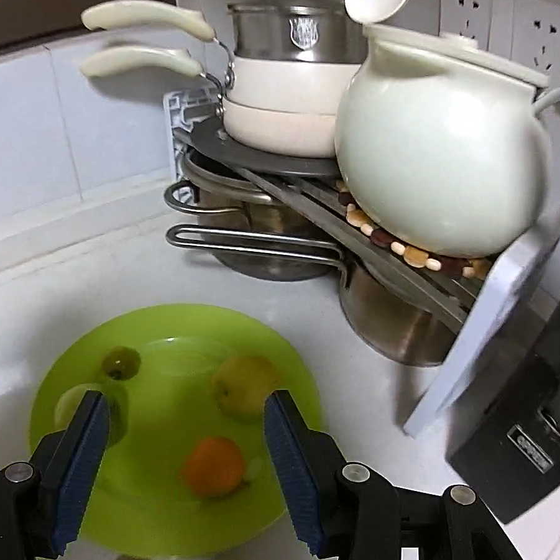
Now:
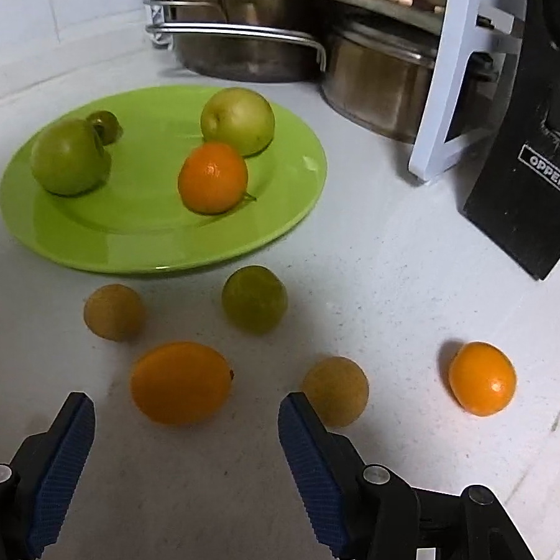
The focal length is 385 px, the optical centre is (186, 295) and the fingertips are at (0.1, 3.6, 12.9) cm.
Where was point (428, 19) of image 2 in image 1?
[449, 303]
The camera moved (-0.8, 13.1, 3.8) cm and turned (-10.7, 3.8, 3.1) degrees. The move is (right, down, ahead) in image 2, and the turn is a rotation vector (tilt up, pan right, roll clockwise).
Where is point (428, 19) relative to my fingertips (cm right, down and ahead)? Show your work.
In image 1: (449, 303)
Lens distortion: too large to triangulate
Depth by eye ≈ 15.0 cm
Right of the camera ≈ 14.5 cm
Down from the camera ≈ -16.6 cm
From the fingertips = (right, down, depth) - fingertips = (14.5, -16.6, 15.0) - (0.1, 3.6, 12.9) = (14.4, -20.2, 2.1) cm
Would the fingertips close on that exact spot? no
